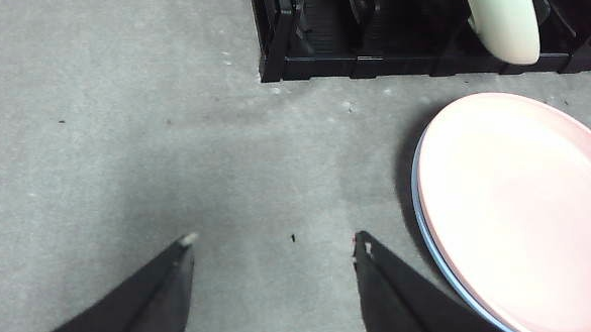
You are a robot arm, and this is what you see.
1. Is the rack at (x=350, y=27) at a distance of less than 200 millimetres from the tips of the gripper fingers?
no
